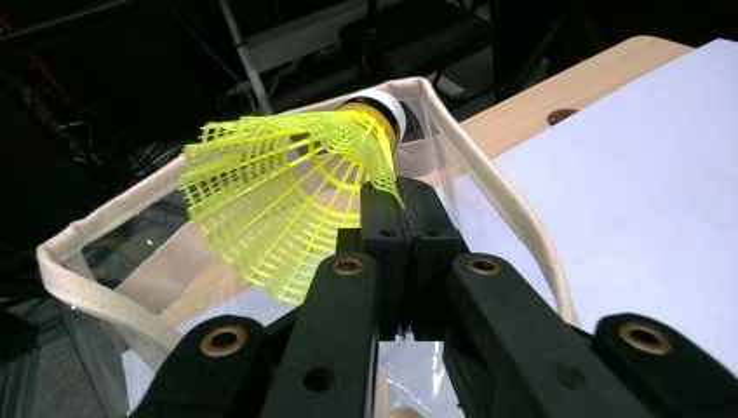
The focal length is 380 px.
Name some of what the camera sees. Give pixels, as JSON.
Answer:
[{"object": "yellow mesh shuttlecock", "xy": [288, 187]}]

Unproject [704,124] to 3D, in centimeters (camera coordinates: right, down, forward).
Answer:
(36.2, -9.1, 40.5)

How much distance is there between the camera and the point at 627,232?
333mm

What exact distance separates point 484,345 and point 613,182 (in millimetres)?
387

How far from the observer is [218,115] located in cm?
179.1

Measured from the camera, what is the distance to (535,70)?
5.054 ft

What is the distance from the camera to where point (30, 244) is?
47.64 inches

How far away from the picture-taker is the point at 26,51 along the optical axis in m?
0.730

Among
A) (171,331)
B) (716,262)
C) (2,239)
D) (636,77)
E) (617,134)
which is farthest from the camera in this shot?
(2,239)

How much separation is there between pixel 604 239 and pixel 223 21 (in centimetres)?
164.0

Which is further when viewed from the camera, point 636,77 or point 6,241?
point 6,241

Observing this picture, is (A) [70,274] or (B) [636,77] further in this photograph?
(B) [636,77]

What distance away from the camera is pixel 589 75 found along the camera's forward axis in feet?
1.748

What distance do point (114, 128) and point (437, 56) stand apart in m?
1.371

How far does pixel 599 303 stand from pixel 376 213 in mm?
277

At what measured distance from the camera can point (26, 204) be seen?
1.162 m

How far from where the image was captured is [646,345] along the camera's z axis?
2.27 inches

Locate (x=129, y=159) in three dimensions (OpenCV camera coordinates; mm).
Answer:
(-1061, -221, 1663)
